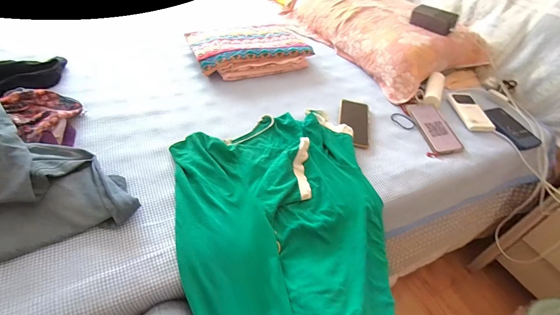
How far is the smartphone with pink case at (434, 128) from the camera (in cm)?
73.8
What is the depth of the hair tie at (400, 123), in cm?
75.8
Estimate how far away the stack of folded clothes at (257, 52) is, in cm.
90.9
